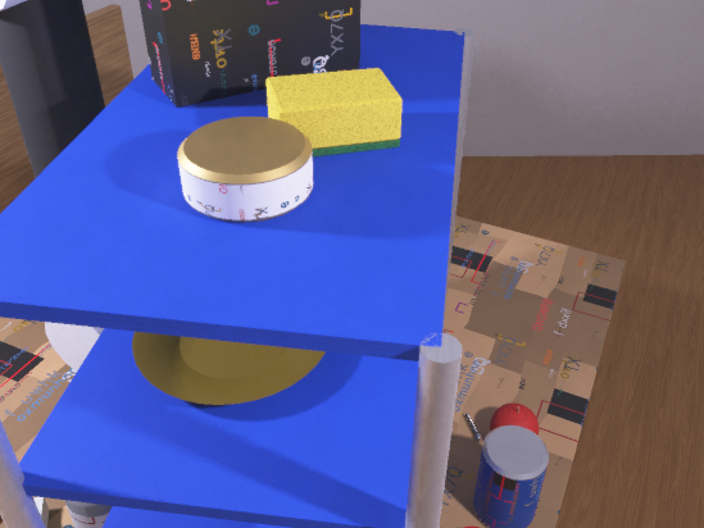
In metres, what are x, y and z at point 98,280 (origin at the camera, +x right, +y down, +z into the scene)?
(-0.141, 0.009, 0.411)

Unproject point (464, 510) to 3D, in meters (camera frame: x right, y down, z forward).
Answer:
(0.136, 0.296, 0.875)

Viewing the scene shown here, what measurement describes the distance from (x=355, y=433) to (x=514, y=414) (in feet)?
1.431

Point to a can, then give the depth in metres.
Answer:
(509,478), 0.786 metres

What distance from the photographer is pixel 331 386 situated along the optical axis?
57.1 cm

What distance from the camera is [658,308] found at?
232.2cm

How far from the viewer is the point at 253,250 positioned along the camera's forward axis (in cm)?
43.2

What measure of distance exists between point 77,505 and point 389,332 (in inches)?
20.15

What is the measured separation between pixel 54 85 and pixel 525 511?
0.665 metres

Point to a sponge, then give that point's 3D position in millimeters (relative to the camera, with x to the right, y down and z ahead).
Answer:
(339, 109), at (-9, -108, 500)

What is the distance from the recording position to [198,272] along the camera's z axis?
41.6cm

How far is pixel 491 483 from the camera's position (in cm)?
80.8

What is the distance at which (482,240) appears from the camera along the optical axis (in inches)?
51.35

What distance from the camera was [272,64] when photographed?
0.599 meters

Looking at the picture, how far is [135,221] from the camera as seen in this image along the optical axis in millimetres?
456
